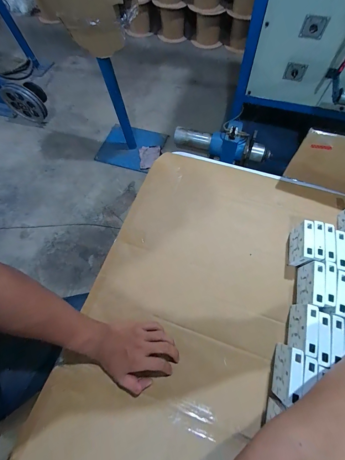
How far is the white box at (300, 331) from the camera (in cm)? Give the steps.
Edges: (307, 305), (305, 354)
Physical size ≈ 9.9 cm
Size in pixels = sqrt((307 - 305)^2 + (354 - 305)^2) = 49 px
Focal length ≈ 220 px
Depth = focal length * physical size / size in pixels = 220 * 9.9 / 49 = 44.4 cm
